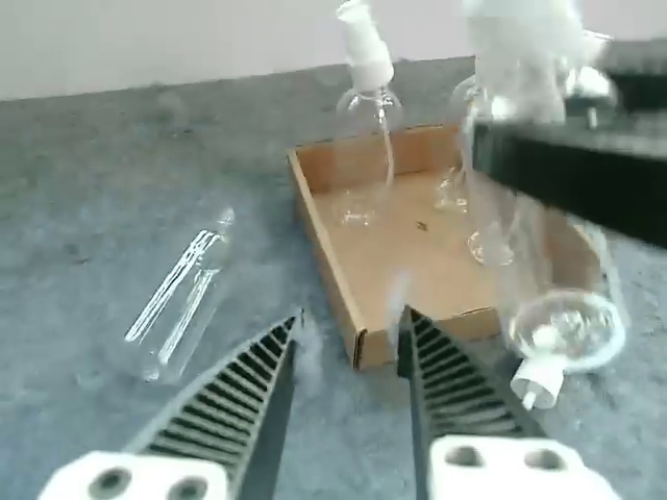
the box located at (354, 261) depth from viewpoint - 31.4 cm
lens-to-point (460, 28) distance - 47.8 cm
point (277, 183)/point (623, 366) farther from lens - Point (277, 183)
d(the box located at (354, 261), point (277, 183)) - 9.6 cm
lens-to-point (177, 353) distance - 27.1 cm
nearer item, point (161, 452) vs point (215, 123) - Point (161, 452)
point (215, 315) distance from viewpoint - 28.7 cm
measured distance point (215, 123) to point (161, 452) - 37.0 cm
